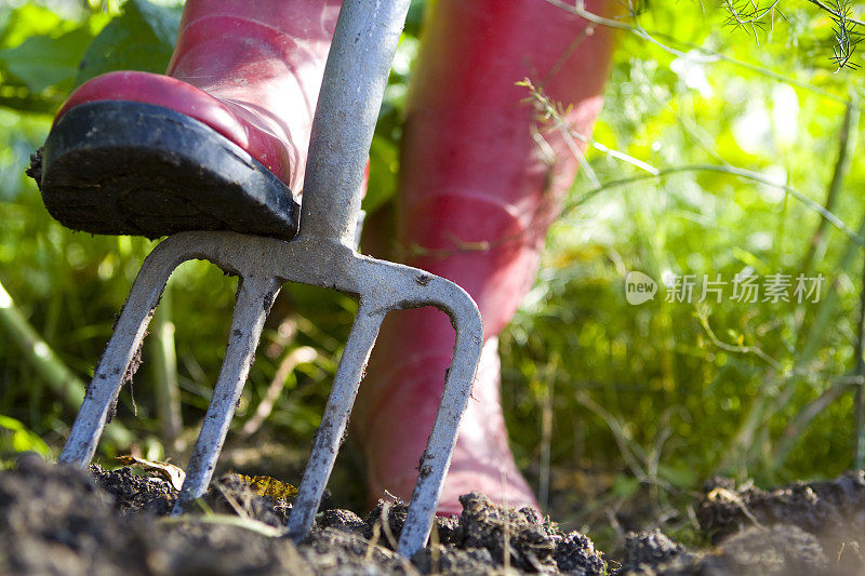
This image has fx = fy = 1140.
Guess how far the plant stem located at (834, 185) is from the lens. Round it. Write numbers in words. Eighty-nine centimetres
Estimate the true distance between the fork tine located at (446, 417) and point (69, 179). Round it. Write numbers in words. Twenty-three centimetres
What distance separates the fork tine located at (446, 417) from the camera? Round it. Write numbers in words. Sixty centimetres
